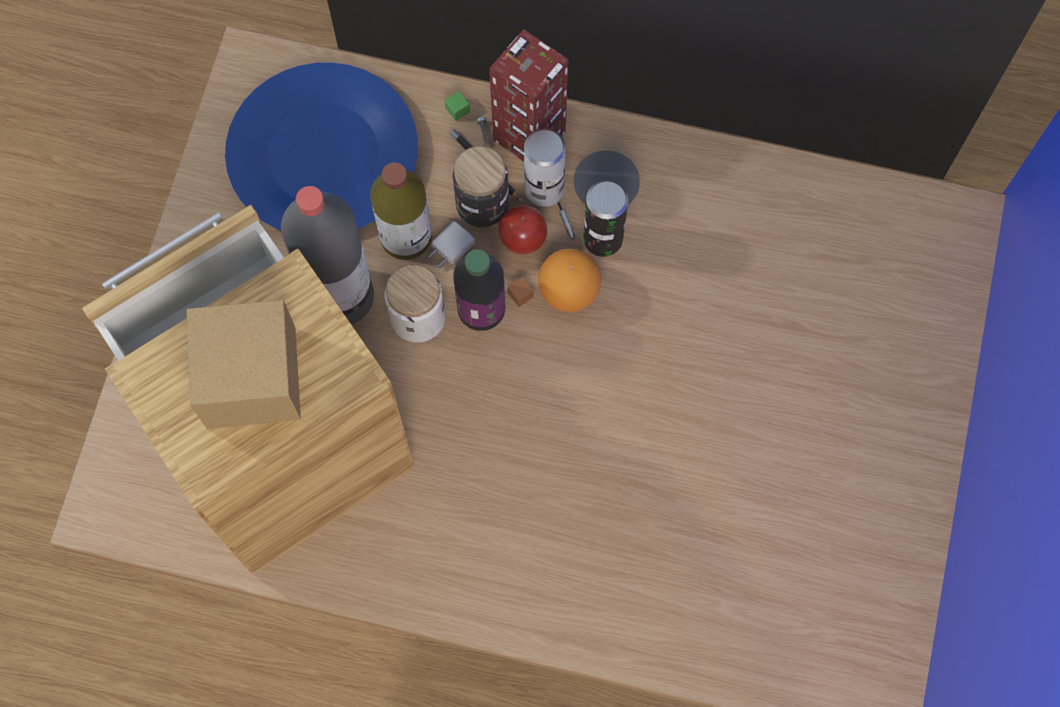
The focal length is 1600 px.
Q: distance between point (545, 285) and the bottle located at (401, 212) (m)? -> about 0.21 m
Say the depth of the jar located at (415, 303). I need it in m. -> about 1.99 m
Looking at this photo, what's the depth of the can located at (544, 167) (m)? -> about 2.03 m
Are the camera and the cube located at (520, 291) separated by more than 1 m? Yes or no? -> yes
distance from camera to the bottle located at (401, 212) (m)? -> about 1.99 m
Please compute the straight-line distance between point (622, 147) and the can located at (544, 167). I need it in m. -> about 0.19 m
